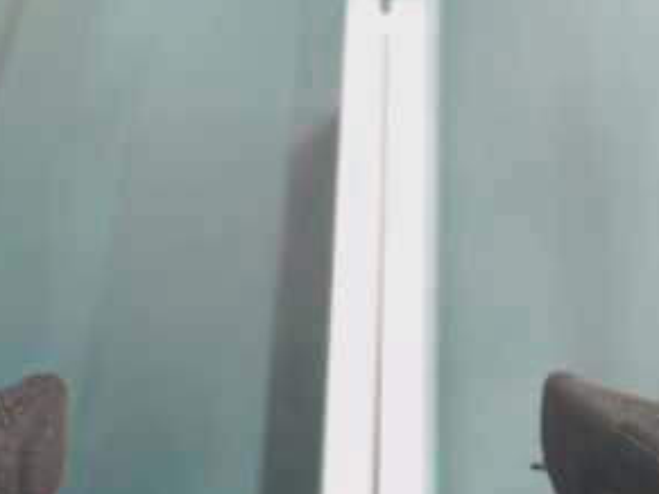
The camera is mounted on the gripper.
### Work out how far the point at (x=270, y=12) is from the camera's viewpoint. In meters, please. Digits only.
0.523

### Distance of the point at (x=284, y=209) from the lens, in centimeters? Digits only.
46.8

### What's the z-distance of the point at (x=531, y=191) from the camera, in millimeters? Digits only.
479

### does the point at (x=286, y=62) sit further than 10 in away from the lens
yes

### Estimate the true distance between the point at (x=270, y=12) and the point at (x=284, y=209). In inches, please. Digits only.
3.6

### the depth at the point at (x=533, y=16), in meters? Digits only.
0.530

